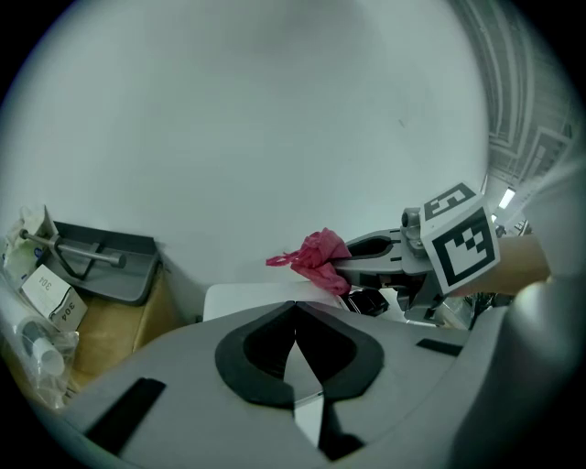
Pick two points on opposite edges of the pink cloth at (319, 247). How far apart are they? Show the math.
True size ≈ 6.7 cm
Edge pixels: (306, 277), (328, 229)
Size in pixels = sqrt((328 - 306)^2 + (277 - 229)^2) = 53 px
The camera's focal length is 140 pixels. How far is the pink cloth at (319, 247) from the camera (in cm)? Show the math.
Depth = focal length * true size / size in pixels = 140 * 6.7 / 53 = 17.7 cm
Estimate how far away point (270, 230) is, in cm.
23.9
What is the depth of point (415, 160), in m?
0.274
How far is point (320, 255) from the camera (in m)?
0.162
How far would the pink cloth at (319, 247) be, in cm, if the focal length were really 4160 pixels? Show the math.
Depth = focal length * true size / size in pixels = 4160 * 6.7 / 53 = 525.9 cm
